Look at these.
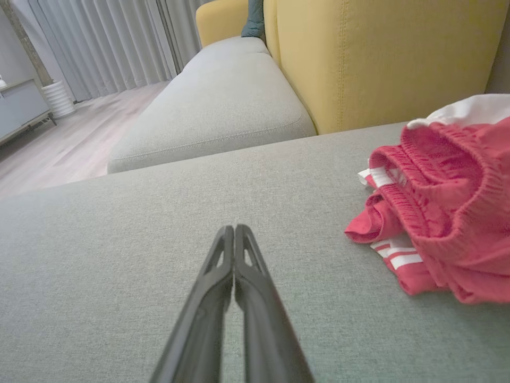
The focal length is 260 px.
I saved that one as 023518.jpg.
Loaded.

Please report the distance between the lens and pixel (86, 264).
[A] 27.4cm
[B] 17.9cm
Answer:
[A] 27.4cm
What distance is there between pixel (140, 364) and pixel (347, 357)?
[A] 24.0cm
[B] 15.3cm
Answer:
[B] 15.3cm
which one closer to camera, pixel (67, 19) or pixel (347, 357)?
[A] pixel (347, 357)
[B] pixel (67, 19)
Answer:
[A] pixel (347, 357)
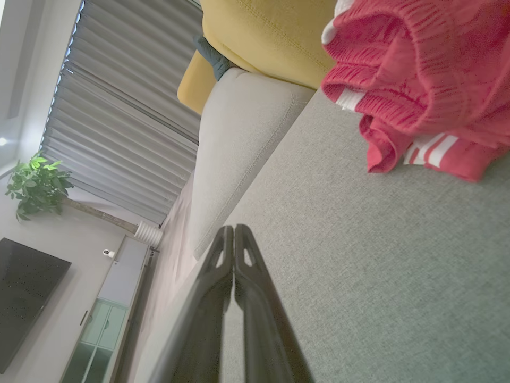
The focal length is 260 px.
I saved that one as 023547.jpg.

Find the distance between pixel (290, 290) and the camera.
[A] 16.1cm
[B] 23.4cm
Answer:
[B] 23.4cm
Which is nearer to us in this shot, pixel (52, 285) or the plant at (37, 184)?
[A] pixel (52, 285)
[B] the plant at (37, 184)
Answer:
[A] pixel (52, 285)
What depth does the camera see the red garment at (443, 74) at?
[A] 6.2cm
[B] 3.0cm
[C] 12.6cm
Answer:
[C] 12.6cm
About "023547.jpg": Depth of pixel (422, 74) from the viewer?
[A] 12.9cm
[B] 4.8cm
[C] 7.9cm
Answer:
[A] 12.9cm
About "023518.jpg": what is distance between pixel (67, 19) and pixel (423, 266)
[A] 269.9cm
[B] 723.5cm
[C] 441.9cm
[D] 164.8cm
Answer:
[C] 441.9cm
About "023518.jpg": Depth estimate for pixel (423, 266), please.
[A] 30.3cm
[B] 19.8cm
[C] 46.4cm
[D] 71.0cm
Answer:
[B] 19.8cm
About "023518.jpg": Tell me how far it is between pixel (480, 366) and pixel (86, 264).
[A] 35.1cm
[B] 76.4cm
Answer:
[A] 35.1cm
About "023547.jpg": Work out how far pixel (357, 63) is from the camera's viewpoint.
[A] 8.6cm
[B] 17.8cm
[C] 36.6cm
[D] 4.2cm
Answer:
[B] 17.8cm
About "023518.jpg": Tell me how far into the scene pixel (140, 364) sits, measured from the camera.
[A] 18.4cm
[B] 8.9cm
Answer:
[A] 18.4cm
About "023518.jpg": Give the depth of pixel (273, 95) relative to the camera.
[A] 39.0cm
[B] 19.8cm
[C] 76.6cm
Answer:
[C] 76.6cm
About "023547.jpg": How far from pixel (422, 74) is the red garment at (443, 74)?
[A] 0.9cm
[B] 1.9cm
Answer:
[A] 0.9cm
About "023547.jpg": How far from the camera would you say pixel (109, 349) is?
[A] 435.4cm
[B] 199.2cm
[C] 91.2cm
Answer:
[B] 199.2cm
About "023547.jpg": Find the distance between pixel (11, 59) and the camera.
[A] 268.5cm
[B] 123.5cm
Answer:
[A] 268.5cm
